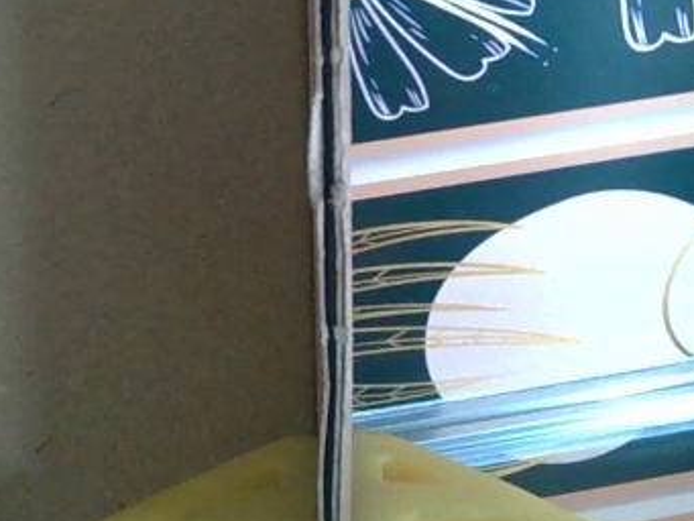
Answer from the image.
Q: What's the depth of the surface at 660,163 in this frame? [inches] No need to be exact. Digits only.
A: 21
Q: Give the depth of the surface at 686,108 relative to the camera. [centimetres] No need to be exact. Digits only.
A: 51
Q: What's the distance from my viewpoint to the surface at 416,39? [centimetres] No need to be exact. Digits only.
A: 45
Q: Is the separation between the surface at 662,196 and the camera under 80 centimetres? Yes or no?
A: Yes
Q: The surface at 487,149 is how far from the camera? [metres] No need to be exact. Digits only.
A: 0.51
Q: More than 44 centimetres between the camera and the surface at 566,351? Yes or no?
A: Yes
